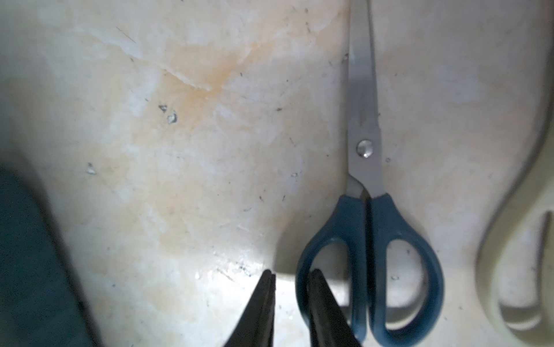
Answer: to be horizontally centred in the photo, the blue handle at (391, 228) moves left.
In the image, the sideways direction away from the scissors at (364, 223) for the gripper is left.
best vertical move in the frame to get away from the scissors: down
